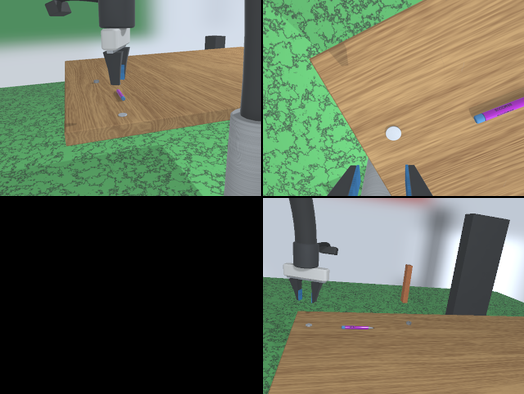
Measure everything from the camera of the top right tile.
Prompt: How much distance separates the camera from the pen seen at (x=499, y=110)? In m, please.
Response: 0.216 m

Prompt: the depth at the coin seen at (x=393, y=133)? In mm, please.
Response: 232 mm

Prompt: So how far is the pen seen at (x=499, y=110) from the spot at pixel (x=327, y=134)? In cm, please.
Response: 119.5 cm

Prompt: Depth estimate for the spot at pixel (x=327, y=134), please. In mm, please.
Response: 1243 mm

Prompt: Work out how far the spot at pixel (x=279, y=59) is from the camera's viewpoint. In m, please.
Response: 1.094 m

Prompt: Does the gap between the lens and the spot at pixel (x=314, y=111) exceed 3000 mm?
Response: Nope

